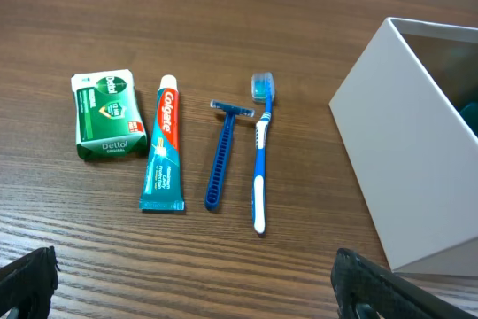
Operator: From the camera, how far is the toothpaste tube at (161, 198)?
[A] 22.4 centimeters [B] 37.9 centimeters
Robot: A
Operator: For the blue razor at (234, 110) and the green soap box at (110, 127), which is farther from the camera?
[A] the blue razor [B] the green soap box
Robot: A
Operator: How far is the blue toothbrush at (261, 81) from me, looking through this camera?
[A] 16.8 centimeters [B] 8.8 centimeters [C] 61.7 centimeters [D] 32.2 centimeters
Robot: D
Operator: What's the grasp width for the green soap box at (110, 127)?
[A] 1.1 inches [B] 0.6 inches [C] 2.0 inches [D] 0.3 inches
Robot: C
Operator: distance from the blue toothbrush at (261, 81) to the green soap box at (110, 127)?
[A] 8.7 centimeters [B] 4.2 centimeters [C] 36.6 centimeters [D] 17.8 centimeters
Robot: D
